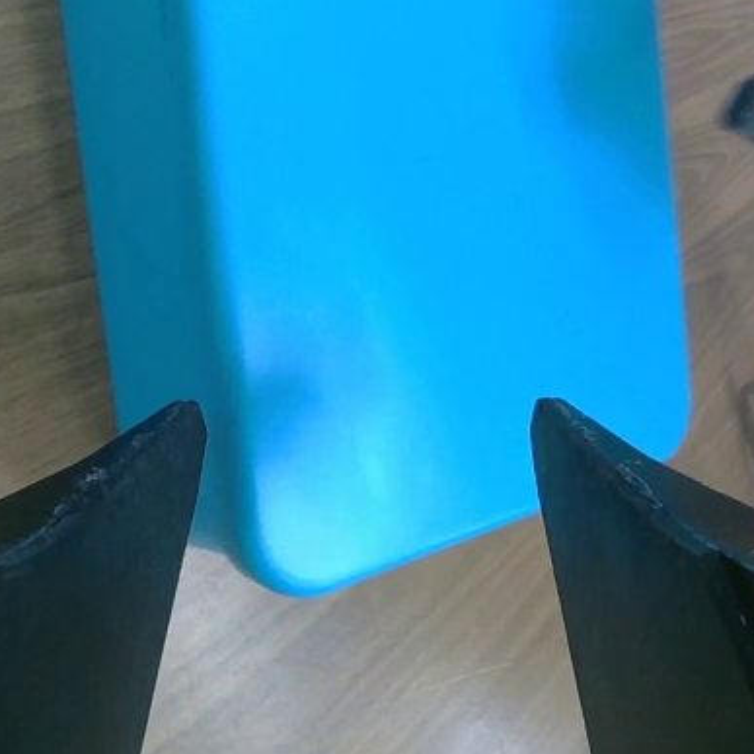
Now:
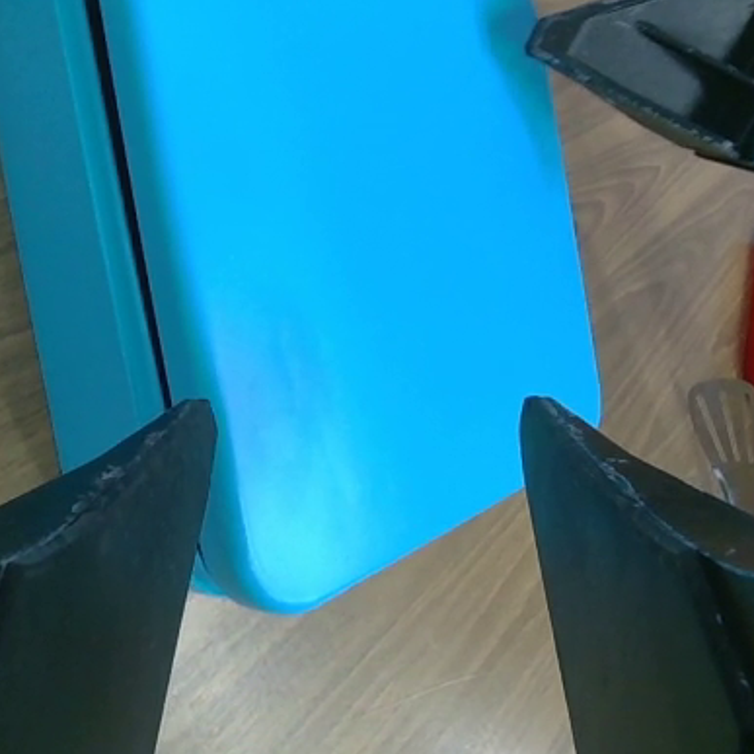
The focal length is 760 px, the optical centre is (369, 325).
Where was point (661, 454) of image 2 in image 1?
[710, 451]
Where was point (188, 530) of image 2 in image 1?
on the gripper
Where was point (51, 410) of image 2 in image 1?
[112, 361]
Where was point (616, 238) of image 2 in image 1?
[679, 225]
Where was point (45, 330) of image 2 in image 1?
[111, 278]
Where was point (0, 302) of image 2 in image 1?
[66, 246]
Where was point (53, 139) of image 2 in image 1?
[135, 75]
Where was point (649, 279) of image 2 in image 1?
[709, 270]
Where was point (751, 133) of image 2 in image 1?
moved
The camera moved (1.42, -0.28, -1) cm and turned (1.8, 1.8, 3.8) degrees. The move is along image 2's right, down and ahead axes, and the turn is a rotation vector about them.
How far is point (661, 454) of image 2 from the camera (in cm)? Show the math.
Same point in image 1: (710, 451)
Lens distortion: small
Without the rotation = (710, 451) rotated by (-1.8, -1.8, -3.8) degrees = (692, 452)
Disparity in x = 692 - 661 = 31 px
Pixels from centre = 692 - 369 = 323 px
Depth = (focal length · move right - pixels from centre · move ahead) / disparity = (760 · 1.42 - 323 · (-1)) / 31 = (1079.2 - (-323)) / 31 = 1402.2 / 31 = 45.2 cm
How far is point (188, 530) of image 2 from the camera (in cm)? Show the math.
Same point in image 1: it moves with the camera, so can't triangulate
Depth by eye ≈ 12.9 cm
